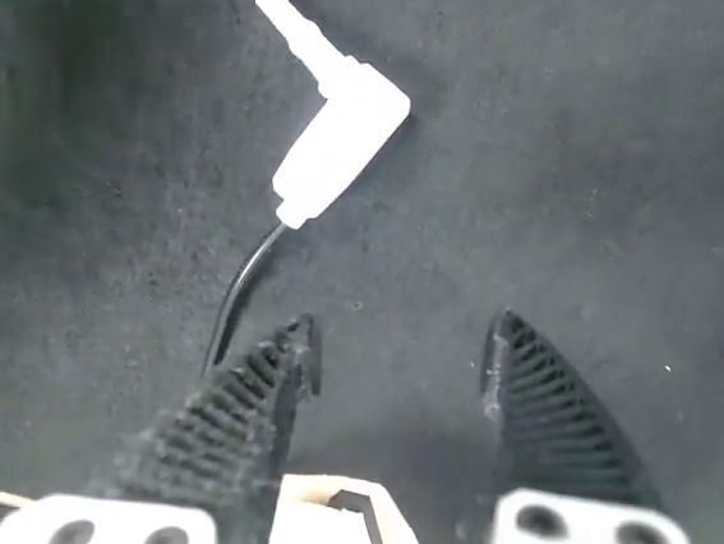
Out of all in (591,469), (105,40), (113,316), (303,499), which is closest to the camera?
(591,469)

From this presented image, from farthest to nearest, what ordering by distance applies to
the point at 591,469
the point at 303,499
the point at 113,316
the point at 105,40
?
the point at 303,499
the point at 113,316
the point at 105,40
the point at 591,469

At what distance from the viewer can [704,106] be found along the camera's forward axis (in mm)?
198

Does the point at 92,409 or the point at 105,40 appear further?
the point at 92,409

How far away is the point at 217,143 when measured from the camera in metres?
0.201

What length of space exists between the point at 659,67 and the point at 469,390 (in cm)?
13.4

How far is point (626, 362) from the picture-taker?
0.227 meters

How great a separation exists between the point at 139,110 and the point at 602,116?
0.159 metres

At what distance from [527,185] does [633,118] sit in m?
0.042

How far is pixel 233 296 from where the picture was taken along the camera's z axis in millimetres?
213

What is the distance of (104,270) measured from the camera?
0.704 feet

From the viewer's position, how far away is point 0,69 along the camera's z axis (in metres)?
0.194

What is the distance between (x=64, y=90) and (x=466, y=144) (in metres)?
0.139

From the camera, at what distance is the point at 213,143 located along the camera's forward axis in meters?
0.201

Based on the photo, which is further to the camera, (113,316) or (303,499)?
(303,499)

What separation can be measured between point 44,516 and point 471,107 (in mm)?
170

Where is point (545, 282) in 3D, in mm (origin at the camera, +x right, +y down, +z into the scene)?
(69, 4, 217)

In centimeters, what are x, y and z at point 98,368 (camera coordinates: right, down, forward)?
(-10.2, 3.7, 22.7)

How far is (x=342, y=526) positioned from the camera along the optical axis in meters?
0.247

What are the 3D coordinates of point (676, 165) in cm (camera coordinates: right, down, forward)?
(11.1, -3.8, 20.4)

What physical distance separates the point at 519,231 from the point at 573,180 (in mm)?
26

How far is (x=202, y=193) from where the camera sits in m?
0.206

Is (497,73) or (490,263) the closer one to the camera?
(497,73)
